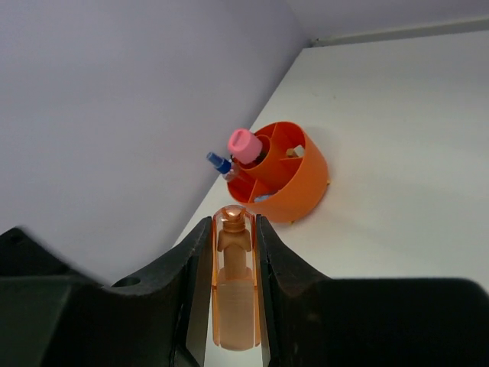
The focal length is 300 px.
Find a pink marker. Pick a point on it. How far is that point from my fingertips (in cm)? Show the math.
Where the fingertips would meet: pixel (235, 224), depth ~ 14.9 cm
Pink marker: pixel (245, 145), depth ~ 41.4 cm
Forward = object depth - fingertip depth = 41.4 - 14.9 = 26.5 cm
Right of the fingertips ~ 0.5 cm
Down from the fingertips ~ -7.4 cm
Straight-line distance = sqrt(forward**2 + right**2 + down**2) = sqrt(26.5**2 + 0.5**2 + (-7.4)**2) = 27.5 cm
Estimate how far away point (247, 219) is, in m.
0.15
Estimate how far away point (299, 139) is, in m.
0.47
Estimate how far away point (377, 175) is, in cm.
43.2
